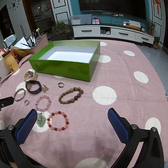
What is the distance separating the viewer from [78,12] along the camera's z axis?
152.0cm

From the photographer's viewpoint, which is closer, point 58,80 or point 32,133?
point 32,133

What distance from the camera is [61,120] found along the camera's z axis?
20.0 centimetres

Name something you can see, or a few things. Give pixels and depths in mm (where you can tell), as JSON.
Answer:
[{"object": "white TV cabinet", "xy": [112, 32], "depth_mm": 1545}, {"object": "red bead bracelet", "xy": [58, 123]}, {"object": "open green box", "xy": [60, 66], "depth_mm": 274}, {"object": "brown bead bracelet", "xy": [70, 95]}, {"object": "lilac bead bracelet", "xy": [43, 103]}, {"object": "green clip", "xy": [40, 119], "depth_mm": 198}]

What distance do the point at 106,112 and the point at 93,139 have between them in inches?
3.10

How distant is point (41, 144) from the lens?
151 millimetres

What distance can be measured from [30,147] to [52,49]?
0.49 meters

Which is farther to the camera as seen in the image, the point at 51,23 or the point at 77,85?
the point at 51,23

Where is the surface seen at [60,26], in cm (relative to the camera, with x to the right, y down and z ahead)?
(-51.3, -138.9, 162.9)

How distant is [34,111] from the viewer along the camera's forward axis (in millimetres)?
91

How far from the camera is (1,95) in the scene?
0.874ft

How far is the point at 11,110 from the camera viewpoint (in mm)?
214

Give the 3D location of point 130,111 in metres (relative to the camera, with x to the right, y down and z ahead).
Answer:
(0.134, 0.076, 0.202)

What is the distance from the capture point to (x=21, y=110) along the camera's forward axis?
0.22 meters

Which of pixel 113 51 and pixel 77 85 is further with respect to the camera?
pixel 113 51

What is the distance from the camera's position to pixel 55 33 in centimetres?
174.8

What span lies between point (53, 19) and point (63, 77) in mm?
2282

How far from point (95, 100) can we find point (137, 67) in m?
0.27
